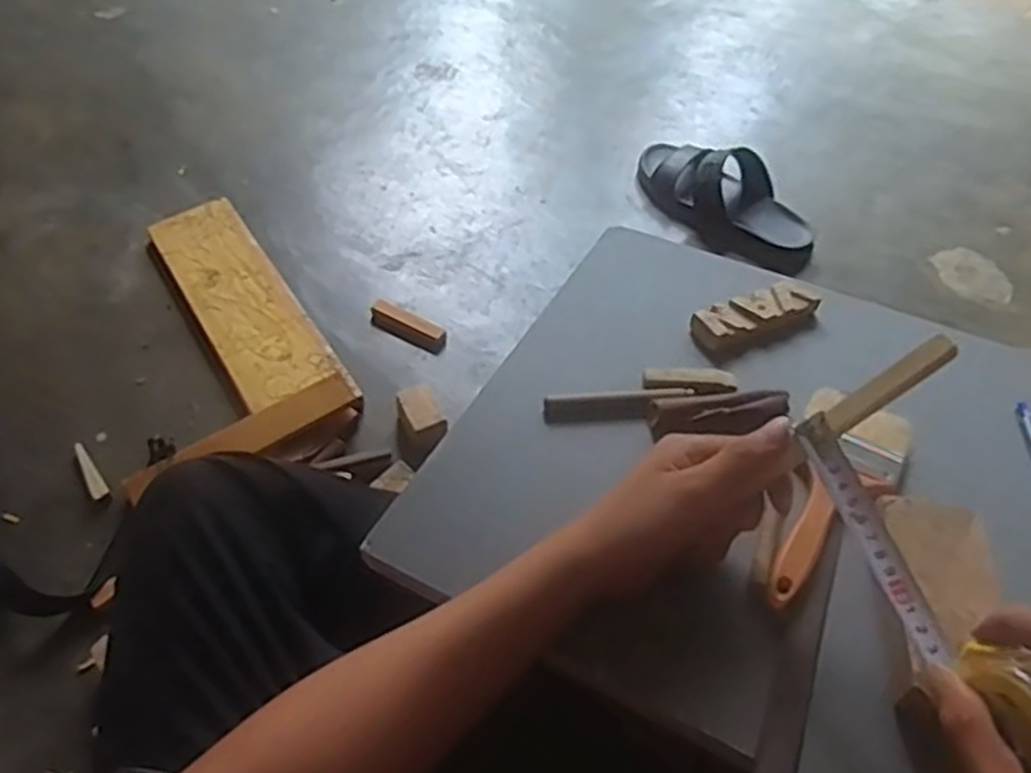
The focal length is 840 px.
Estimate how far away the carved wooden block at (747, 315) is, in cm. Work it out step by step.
Edge pixels: (692, 341), (821, 298)
Real size ≈ 10.7 cm
Size in pixels = √((821 − 692)² + (341 − 298)²) = 136 px
Depth = focal length × real size ÷ size in pixels = 840 × 10.7 ÷ 136 = 66.1 cm
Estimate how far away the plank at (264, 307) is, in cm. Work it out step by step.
Edge pixels: (148, 228), (360, 396)
Real size ≈ 32.5 cm
Size in pixels = √((360 − 148)² + (396 − 228)²) = 270 px
Depth = focal length × real size ÷ size in pixels = 840 × 32.5 ÷ 270 = 101.1 cm
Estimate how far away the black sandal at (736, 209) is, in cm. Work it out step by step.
Edge pixels: (647, 147), (808, 264)
Real size ≈ 26.5 cm
Size in pixels = √((808 − 647)² + (264 − 147)²) = 199 px
Depth = focal length × real size ÷ size in pixels = 840 × 26.5 ÷ 199 = 111.9 cm
